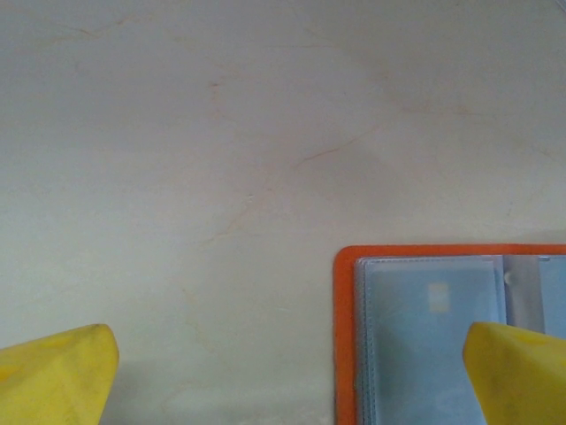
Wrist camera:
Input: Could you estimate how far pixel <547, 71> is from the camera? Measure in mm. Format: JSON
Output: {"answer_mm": 162}
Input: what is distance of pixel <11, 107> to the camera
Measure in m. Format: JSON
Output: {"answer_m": 0.122}
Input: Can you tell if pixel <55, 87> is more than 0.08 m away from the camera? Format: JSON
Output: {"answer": true}
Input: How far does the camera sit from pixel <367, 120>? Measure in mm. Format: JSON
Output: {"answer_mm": 144}
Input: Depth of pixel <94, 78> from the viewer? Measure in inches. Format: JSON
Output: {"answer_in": 5.0}
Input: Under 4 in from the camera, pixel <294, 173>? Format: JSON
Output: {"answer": false}
